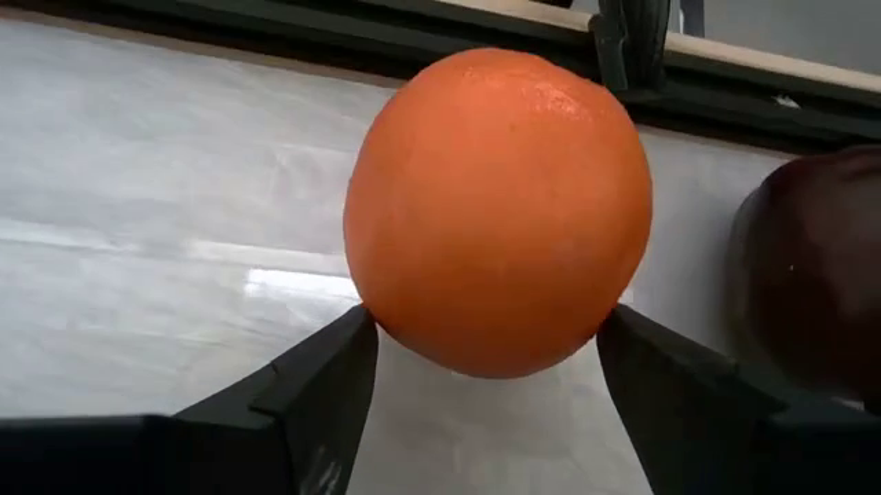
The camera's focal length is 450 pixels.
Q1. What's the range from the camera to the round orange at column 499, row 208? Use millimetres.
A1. Somewhere near 79 millimetres.

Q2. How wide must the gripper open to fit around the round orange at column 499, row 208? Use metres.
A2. Around 0.060 metres across.

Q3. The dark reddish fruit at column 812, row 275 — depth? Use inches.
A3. About 4.8 inches.

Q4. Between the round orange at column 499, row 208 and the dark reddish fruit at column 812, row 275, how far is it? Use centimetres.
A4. Just about 10.2 centimetres.

